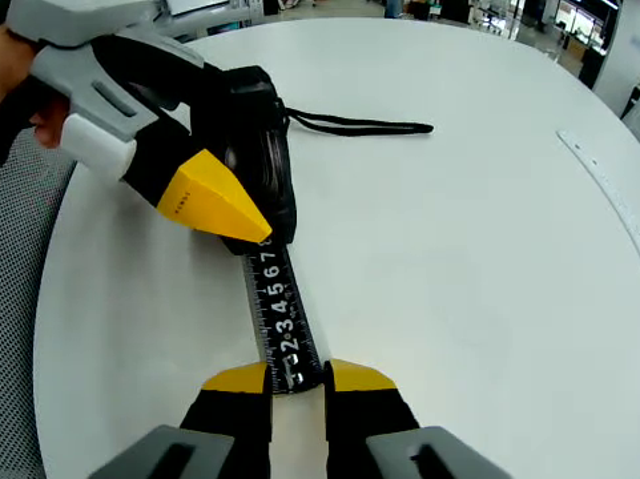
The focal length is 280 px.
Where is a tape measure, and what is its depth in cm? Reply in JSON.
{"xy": [284, 333], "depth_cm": 11.9}
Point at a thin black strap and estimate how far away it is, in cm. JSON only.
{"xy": [371, 128], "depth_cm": 21.5}
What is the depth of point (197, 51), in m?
0.379
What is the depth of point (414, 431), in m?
0.056
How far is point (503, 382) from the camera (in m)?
0.107
